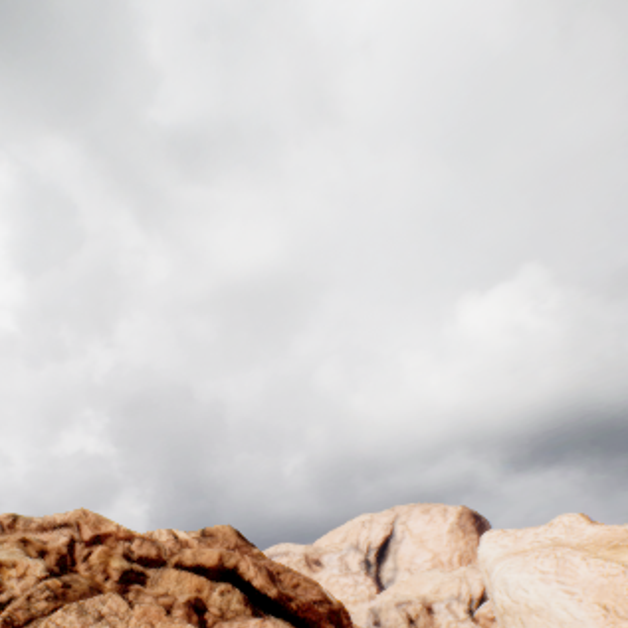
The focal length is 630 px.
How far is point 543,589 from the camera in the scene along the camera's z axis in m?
34.1

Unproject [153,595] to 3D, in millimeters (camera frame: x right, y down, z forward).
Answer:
(-9463, 17085, 34225)

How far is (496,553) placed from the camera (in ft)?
136

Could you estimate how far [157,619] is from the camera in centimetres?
3031

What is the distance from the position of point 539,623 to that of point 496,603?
145 inches

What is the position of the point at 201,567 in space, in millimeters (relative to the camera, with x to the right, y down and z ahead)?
(-7272, 16789, 37897)

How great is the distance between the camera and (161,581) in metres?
35.8

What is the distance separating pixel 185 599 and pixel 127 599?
4.59 metres

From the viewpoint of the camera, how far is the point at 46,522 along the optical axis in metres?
36.2

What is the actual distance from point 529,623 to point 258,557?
69.4ft

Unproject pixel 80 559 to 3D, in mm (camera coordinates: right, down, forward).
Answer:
(-14191, 15394, 34804)

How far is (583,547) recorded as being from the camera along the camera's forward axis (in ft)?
121

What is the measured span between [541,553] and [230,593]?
59.3 feet

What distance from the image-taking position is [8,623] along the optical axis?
27.1 metres

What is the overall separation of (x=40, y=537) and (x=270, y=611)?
1581 centimetres

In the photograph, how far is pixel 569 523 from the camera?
40.7m

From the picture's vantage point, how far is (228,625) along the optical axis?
112ft
